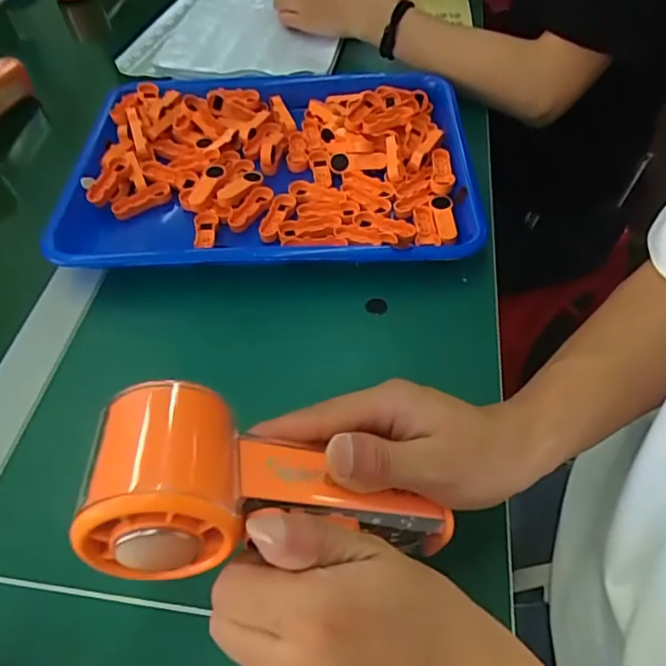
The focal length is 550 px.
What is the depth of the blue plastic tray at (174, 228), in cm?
47.4
